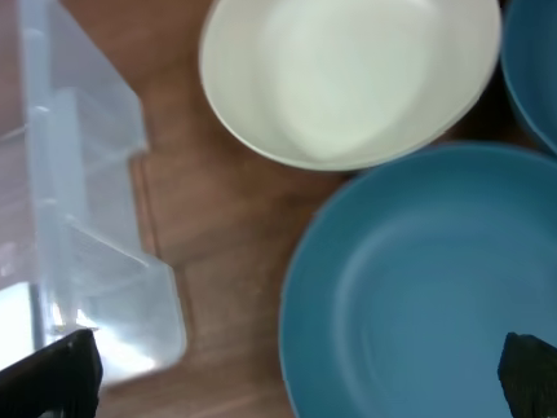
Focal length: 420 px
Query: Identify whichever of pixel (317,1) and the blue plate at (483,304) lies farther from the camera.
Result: pixel (317,1)
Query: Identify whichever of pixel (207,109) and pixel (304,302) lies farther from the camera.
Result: pixel (207,109)
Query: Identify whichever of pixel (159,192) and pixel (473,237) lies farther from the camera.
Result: pixel (159,192)
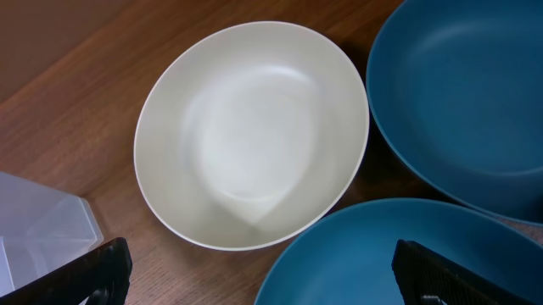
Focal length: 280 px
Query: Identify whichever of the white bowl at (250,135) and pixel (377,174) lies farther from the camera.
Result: the white bowl at (250,135)
